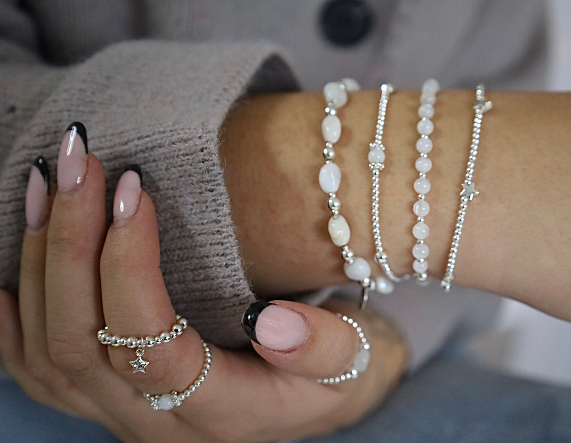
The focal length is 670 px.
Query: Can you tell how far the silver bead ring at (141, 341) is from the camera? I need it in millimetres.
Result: 174mm
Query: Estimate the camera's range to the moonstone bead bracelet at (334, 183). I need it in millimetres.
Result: 184mm
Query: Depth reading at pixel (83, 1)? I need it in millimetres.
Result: 245mm
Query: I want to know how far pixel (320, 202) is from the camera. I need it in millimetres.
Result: 189mm
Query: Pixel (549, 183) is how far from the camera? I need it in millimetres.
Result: 177mm
